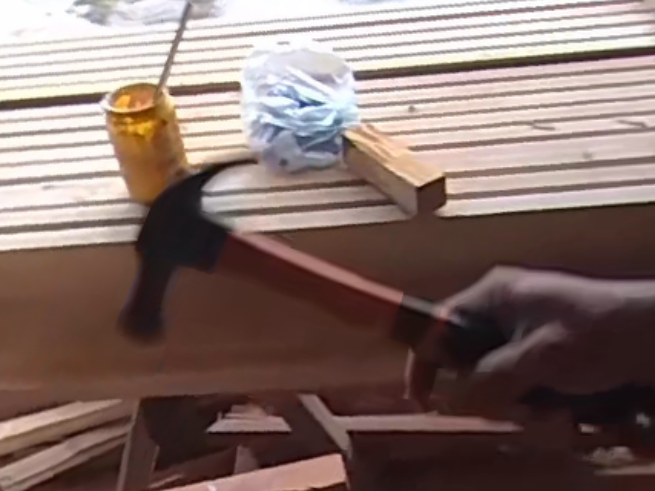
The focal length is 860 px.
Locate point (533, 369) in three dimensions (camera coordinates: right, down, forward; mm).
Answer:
(108, 65, 452)

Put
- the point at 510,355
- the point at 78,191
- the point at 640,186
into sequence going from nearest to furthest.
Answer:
the point at 510,355 < the point at 640,186 < the point at 78,191

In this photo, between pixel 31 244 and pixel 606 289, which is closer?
pixel 606 289

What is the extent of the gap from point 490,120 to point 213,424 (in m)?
0.726

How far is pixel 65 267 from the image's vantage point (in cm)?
121.6

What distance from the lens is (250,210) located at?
3.841 ft

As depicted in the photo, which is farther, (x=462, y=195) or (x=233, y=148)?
(x=233, y=148)

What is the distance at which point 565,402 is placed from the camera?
461 millimetres

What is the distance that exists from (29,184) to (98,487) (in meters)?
0.656

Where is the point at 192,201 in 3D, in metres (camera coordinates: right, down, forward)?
(-0.074, -0.024, 0.476)

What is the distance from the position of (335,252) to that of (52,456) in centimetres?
93.4

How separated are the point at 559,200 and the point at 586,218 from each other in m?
0.045

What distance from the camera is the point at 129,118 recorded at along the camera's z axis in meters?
1.136

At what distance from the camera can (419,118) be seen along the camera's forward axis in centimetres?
130.8

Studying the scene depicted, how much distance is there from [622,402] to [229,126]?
100.2 cm

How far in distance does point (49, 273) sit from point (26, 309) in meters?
0.083

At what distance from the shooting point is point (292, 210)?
3.827ft

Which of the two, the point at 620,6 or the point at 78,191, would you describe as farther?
the point at 620,6

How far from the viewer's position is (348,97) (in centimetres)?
130.0

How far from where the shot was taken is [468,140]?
49.80 inches

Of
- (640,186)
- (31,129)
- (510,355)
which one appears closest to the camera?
(510,355)

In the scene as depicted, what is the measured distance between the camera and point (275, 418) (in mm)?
1512

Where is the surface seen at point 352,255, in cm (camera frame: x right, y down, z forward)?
(3.4, 1.4, 118.1)
